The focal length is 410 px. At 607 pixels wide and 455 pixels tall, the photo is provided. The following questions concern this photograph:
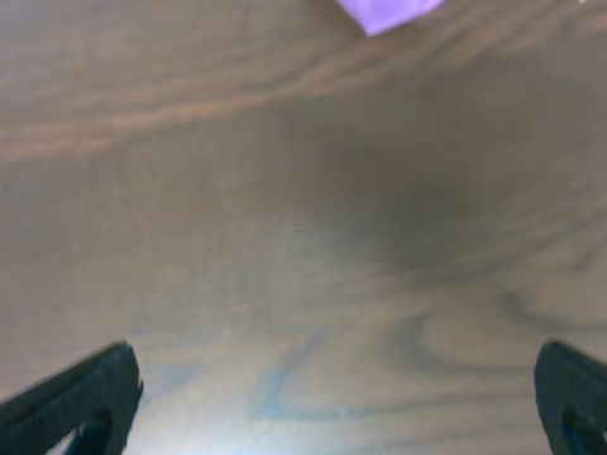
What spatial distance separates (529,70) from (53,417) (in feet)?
1.162

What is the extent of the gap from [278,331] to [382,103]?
0.185m

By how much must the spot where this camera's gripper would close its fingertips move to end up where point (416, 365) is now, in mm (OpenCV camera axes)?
(66, 54, 162)

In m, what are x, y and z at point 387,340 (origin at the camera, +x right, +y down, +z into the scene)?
(0.055, 0.073, 0.263)

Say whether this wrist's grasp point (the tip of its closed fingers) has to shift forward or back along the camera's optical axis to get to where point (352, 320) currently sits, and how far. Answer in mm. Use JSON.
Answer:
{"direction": "forward", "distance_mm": 174}

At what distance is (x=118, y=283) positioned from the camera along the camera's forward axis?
294mm

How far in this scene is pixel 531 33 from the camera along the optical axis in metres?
0.314

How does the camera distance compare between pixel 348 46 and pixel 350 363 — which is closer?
pixel 350 363

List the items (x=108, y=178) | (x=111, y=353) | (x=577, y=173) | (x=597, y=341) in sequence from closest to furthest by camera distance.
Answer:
(x=111, y=353) < (x=597, y=341) < (x=577, y=173) < (x=108, y=178)

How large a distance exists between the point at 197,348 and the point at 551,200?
0.263 meters

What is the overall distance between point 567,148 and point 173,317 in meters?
0.303

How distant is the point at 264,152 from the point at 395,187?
0.100m

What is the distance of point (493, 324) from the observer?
0.846ft

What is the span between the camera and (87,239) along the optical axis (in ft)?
1.004

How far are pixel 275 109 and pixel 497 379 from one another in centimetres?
24.6

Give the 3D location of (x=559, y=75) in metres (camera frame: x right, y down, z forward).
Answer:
(0.198, -0.118, 0.301)

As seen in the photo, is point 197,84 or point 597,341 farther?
point 197,84

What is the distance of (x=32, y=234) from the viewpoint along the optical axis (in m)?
0.312

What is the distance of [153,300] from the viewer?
11.33 inches

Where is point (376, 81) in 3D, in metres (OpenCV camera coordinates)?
(0.057, -0.114, 0.317)

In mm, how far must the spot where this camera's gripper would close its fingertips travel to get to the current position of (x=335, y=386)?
177

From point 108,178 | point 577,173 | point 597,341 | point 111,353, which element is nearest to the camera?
point 111,353

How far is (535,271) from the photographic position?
264 millimetres

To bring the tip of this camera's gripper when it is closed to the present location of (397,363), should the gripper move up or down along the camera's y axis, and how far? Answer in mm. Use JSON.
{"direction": "down", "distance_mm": 52}

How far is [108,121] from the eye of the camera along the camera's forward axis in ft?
1.092

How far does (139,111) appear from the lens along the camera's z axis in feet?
1.090
